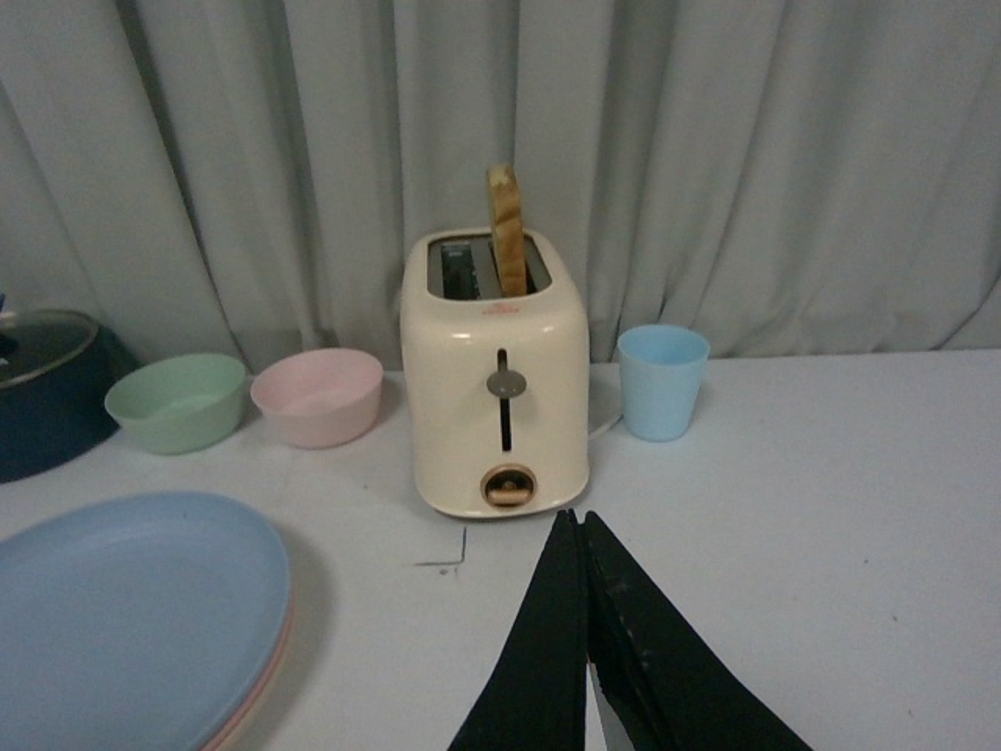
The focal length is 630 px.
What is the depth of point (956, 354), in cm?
65.2
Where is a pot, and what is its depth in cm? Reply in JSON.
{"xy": [57, 374], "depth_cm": 51.5}
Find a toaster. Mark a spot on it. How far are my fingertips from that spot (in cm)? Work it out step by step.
Where the fingertips would meet: at (550, 523), depth ≈ 10.0 cm
Toaster: at (495, 363), depth ≈ 39.5 cm
Forward = object depth - fingertip depth = 39.5 - 10.0 = 29.5 cm
Right of the fingertips ≈ -1.2 cm
Down from the fingertips ≈ -3.5 cm
Straight-line distance = √(forward² + right² + down²) = √(29.5² + (-1.2)² + (-3.5)²) = 29.7 cm
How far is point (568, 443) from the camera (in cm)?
43.9
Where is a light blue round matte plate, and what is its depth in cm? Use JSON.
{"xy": [144, 603], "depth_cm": 39.9}
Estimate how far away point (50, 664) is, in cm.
36.5
